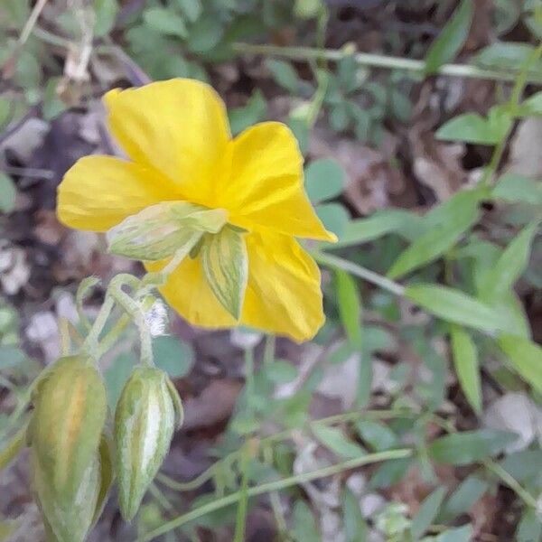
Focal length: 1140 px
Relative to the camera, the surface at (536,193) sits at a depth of 15.0 centimetres.
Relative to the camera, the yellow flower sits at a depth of 10.2 centimetres.
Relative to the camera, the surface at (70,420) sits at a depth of 8.9 centimetres.
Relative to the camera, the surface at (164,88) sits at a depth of 9.6 centimetres.
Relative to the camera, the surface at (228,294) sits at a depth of 10.0 centimetres.
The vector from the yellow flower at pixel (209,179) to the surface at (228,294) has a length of 1.1 centimetres.
